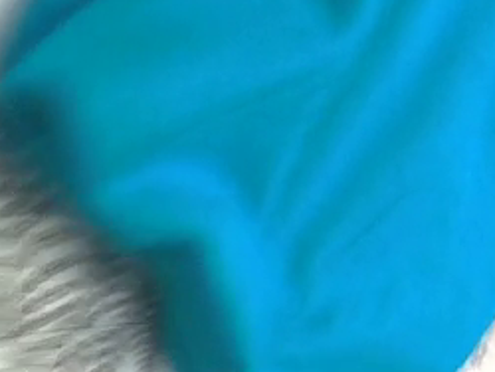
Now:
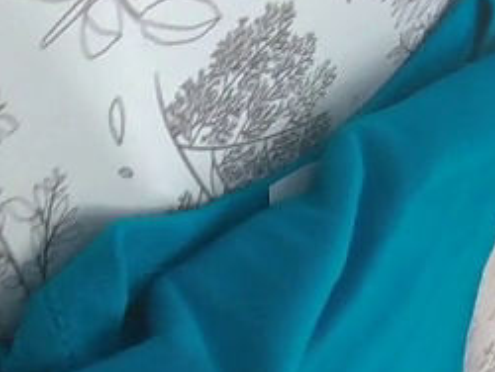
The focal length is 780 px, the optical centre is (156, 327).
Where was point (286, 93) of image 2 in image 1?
out of view
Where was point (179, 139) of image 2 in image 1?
out of view
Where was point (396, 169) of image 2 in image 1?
out of view
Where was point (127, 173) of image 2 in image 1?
out of view
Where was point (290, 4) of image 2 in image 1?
out of view
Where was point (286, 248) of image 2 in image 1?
out of view
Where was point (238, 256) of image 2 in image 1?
out of view
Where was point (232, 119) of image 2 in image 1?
out of view
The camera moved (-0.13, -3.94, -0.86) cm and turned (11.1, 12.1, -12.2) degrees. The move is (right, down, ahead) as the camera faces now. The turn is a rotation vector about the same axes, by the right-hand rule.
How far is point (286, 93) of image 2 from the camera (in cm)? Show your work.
Match in image 1: out of view, so can't triangulate
Depth by eye ≈ 16.9 cm
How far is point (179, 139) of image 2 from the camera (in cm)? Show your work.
Match in image 1: out of view, so can't triangulate
Depth by eye ≈ 14.9 cm
